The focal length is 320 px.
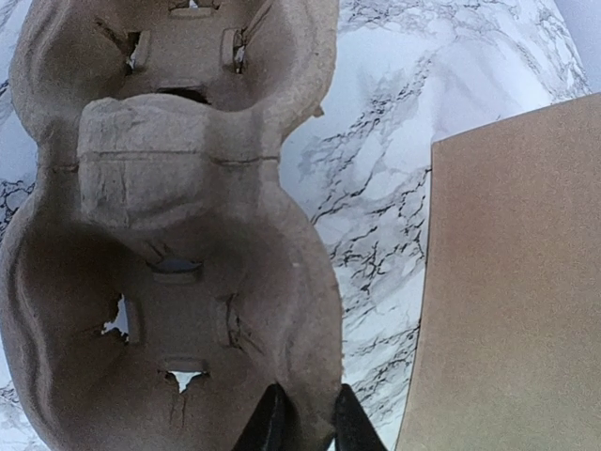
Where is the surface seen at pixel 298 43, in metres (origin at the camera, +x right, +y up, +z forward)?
(-0.002, 0.052, 0.078)

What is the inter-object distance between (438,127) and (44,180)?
0.196m

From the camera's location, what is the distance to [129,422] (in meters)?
0.088

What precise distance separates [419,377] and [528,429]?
7.5 cm

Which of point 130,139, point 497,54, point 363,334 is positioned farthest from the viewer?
point 497,54

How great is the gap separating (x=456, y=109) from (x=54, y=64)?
0.705ft

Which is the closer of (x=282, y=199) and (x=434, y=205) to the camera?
(x=282, y=199)

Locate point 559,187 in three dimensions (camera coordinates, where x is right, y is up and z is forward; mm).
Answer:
(102, 18, 99)

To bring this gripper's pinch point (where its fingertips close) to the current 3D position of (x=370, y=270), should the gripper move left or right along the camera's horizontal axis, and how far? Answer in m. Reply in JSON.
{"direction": "right", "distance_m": 0.032}

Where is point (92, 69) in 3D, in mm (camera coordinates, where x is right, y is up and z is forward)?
(-79, 60, 88)

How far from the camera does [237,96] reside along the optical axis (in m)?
0.110

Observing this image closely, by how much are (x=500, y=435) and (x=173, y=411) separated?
5.79 inches

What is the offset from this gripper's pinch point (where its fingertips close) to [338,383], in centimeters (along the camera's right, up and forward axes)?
(0.7, 1.4, -1.8)

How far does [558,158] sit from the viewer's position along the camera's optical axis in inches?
3.89

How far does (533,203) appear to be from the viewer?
112 mm

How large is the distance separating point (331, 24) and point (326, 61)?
1.4cm

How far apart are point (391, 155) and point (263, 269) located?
107 millimetres

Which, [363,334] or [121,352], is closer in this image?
[121,352]

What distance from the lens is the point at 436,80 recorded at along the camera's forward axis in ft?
0.581

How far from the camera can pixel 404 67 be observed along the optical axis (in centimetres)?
16.8

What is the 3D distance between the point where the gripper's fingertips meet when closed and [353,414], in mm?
25

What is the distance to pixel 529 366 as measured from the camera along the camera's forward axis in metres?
0.107

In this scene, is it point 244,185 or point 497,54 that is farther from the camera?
point 497,54

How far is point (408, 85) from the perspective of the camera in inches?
6.64

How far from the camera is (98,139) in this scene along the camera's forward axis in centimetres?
6.8

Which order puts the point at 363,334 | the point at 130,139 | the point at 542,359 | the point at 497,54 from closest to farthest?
the point at 130,139 → the point at 542,359 → the point at 363,334 → the point at 497,54

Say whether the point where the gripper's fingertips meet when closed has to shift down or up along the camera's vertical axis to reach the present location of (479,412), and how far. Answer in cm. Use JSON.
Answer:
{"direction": "down", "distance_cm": 3.8}
